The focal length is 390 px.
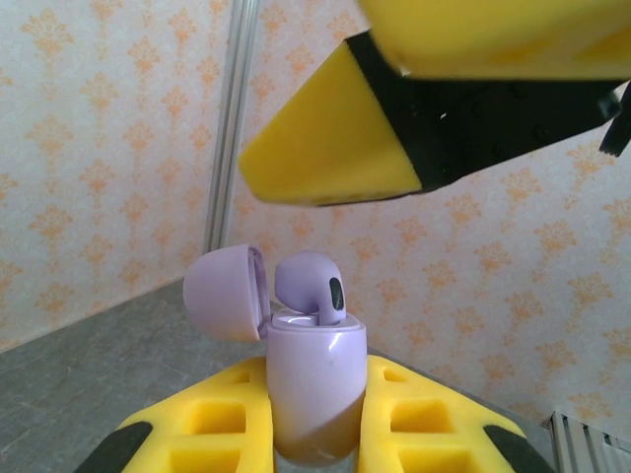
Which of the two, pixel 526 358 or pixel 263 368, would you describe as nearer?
pixel 263 368

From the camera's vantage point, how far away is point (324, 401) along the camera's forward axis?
67mm

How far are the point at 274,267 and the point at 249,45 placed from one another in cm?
44.5

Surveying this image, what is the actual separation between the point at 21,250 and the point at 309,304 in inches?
23.66

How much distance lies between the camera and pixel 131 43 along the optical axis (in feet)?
1.869

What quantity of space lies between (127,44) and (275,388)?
2.100ft

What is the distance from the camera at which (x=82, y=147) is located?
557 mm

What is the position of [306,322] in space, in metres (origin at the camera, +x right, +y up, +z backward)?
(-0.001, -0.017, -0.076)

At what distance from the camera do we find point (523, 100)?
4.50 inches

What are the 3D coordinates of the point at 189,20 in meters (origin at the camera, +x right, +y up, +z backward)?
(-0.203, 0.365, -0.645)

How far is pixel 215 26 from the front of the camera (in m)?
0.696

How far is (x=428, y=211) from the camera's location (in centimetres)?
66.6

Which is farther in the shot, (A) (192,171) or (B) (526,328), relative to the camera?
(A) (192,171)

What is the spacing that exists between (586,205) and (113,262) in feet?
2.499

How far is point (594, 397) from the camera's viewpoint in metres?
0.611

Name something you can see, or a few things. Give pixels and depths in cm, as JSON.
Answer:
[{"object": "lilac earbud", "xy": [308, 284], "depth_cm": 7.6}, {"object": "lilac charging case", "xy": [315, 378], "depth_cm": 6.7}]

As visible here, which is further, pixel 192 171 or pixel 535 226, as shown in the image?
pixel 192 171

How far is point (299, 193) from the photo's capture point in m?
0.118
